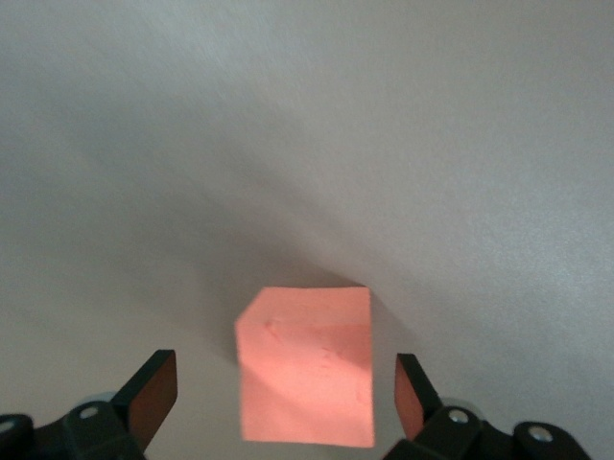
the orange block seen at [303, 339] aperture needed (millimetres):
60
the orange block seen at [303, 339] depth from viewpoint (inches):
6.6
